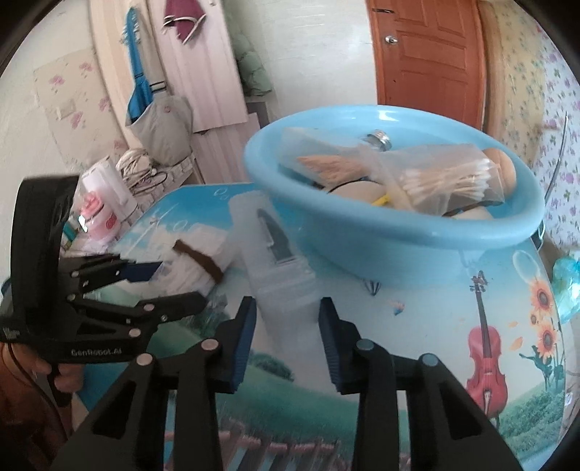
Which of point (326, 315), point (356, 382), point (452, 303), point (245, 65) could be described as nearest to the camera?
point (356, 382)

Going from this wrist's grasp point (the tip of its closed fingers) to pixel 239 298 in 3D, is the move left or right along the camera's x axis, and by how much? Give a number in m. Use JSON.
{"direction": "left", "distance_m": 0.039}

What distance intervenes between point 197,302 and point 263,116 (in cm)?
125.5

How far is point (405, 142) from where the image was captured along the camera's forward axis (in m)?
0.221

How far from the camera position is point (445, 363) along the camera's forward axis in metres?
0.102

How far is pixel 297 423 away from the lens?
98 millimetres

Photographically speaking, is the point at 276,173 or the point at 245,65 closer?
the point at 276,173

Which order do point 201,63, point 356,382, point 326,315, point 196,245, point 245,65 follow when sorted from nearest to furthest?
point 356,382
point 326,315
point 196,245
point 201,63
point 245,65

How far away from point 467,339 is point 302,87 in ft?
5.022

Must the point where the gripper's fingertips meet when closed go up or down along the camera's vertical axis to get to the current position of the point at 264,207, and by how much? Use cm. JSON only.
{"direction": "up", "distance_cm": 6.3}

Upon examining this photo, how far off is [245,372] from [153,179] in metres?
0.880

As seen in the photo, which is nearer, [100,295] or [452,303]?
[452,303]

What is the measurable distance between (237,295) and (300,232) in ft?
0.279

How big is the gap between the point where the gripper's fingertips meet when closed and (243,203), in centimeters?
8.0

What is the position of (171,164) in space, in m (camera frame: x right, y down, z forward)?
(-0.489, -0.337, 0.806)

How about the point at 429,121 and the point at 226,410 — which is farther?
the point at 429,121

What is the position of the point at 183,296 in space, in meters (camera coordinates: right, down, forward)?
(-0.072, 0.036, 0.140)

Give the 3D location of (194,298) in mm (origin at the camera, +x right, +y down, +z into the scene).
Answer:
(-66, 39, 146)

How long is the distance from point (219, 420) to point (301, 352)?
0.072 meters

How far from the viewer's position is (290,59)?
1041mm

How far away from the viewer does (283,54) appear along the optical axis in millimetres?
1022

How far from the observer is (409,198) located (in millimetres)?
117

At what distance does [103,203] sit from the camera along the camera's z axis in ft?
1.541

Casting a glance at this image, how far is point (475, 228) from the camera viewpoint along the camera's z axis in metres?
0.061

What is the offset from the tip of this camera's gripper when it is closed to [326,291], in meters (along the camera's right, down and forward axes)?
(0.028, -0.001, 0.034)

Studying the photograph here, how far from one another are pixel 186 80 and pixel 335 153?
89.7cm

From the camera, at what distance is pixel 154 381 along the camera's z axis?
0.056 m
